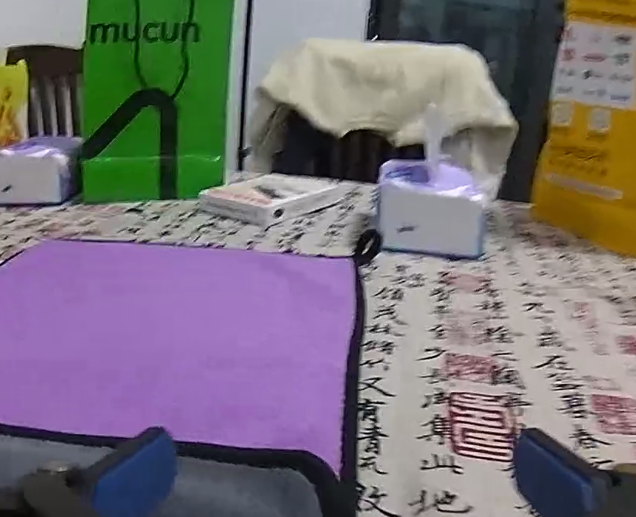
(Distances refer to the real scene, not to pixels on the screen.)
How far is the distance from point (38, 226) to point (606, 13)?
0.64 metres

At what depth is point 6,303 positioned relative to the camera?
1.146 ft

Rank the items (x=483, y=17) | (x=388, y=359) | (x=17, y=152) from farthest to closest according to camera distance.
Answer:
(x=483, y=17), (x=17, y=152), (x=388, y=359)

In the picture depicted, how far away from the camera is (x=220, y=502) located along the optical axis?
0.588 feet

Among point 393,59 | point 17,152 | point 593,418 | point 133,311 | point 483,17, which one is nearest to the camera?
point 593,418

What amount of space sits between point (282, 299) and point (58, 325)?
0.15 m

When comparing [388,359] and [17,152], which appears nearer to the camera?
[388,359]

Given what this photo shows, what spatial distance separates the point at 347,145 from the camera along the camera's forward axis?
1474 millimetres

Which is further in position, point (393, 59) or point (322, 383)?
point (393, 59)

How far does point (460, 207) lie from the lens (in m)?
0.50

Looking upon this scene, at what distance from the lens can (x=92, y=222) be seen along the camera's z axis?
21.94 inches

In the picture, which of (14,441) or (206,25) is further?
(206,25)

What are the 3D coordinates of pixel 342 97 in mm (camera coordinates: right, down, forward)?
(60, -413, 1441)

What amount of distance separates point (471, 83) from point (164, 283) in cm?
119.4

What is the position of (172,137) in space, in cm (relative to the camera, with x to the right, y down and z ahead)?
(-16.7, -14.0, 63.7)

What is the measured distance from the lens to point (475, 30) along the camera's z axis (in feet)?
6.55

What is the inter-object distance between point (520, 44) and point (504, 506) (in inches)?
82.56

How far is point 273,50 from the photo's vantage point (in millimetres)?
1852

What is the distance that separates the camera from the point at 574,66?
1.872 ft

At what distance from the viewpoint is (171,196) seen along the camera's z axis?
25.83 inches

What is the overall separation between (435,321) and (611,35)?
1.311 ft

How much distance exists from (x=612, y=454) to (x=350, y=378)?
14.0 centimetres

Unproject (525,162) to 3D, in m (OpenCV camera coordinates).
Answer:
(0.755, -0.358, 1.994)
